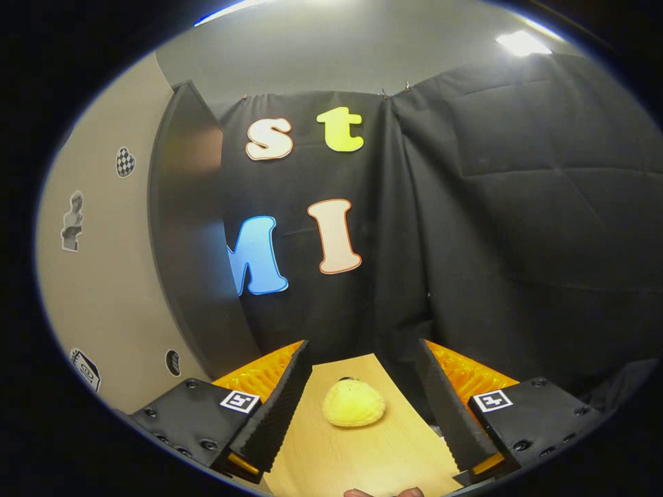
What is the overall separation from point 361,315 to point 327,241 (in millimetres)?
123

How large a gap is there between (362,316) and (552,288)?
0.24 m

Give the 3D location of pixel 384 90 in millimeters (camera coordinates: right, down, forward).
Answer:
(80, -325, 295)

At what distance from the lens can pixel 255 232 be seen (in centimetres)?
26.1

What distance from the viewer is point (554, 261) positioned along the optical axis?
0.12m

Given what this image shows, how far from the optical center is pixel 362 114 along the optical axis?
0.29m

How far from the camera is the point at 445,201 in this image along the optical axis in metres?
0.22

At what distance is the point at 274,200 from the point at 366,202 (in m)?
0.12

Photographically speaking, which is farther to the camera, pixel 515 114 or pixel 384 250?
pixel 384 250

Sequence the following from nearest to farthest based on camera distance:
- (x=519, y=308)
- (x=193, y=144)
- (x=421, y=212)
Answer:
(x=193, y=144) → (x=519, y=308) → (x=421, y=212)

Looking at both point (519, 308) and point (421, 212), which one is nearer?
point (519, 308)

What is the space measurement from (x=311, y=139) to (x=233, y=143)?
0.360ft

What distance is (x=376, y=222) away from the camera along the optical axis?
286 millimetres

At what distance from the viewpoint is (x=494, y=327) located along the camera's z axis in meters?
0.18

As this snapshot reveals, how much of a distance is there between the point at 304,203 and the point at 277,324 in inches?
7.09

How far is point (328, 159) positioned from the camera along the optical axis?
0.28 meters

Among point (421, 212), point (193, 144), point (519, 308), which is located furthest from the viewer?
point (421, 212)

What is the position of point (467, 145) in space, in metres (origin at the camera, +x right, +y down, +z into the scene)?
(0.147, -0.135, 0.188)

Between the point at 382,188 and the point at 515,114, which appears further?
the point at 382,188

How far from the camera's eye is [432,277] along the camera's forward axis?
0.24 metres

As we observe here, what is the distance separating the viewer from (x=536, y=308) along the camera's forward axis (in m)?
0.14

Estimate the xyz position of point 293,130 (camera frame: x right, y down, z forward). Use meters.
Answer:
(-0.061, -0.189, 0.272)

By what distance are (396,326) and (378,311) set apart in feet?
0.12
